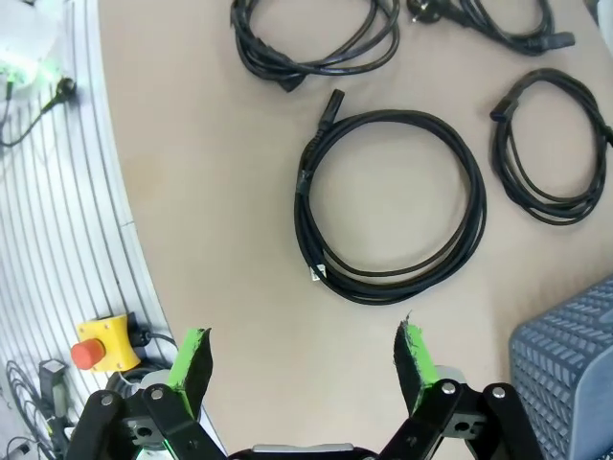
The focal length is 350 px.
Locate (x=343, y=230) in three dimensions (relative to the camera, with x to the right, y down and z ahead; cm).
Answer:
(3.1, -0.6, 29.4)

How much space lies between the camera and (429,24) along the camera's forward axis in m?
0.282

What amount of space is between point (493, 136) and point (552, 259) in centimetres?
13.6

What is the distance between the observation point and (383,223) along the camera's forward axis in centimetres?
29.2

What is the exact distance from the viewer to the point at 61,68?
441mm

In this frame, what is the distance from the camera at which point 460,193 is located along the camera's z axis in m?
0.290

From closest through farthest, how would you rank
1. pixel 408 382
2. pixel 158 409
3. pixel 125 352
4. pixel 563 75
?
pixel 158 409
pixel 408 382
pixel 563 75
pixel 125 352

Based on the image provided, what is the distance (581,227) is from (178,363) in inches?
15.00

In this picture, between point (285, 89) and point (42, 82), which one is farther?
point (42, 82)

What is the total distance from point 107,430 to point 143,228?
25.6 centimetres

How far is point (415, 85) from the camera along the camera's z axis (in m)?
0.286

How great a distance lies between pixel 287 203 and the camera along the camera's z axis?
29.5 cm

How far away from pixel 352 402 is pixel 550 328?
19.7 cm

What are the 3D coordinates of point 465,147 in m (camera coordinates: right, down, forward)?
(0.135, -0.078, 0.269)

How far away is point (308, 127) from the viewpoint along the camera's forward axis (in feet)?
0.956

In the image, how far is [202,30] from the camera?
29.1cm

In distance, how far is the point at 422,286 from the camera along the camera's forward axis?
28.2 centimetres

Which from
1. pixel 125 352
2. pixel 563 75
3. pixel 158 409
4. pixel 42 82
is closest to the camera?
pixel 158 409

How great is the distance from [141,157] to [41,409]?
0.489 metres

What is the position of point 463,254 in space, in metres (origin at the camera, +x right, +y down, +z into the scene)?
(0.135, 0.014, 0.279)

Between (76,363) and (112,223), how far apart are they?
20.6 cm

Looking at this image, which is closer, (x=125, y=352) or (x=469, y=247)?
(x=469, y=247)

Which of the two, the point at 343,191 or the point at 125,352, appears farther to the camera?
the point at 125,352
